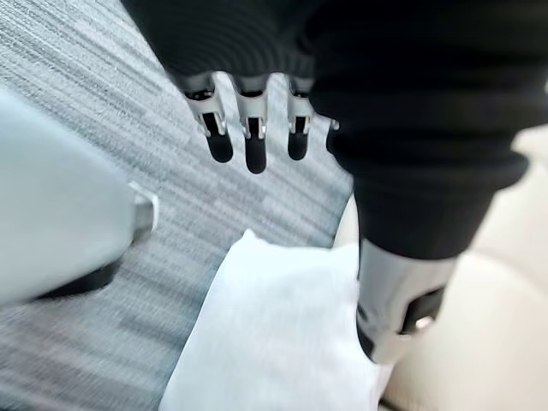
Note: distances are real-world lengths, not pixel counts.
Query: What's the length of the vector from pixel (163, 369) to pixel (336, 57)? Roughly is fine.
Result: About 55 centimetres
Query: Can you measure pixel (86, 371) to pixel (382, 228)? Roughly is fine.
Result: About 53 centimetres
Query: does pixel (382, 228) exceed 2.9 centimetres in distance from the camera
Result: Yep
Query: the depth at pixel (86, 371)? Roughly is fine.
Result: About 40 centimetres
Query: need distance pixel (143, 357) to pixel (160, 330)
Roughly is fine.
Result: About 5 centimetres
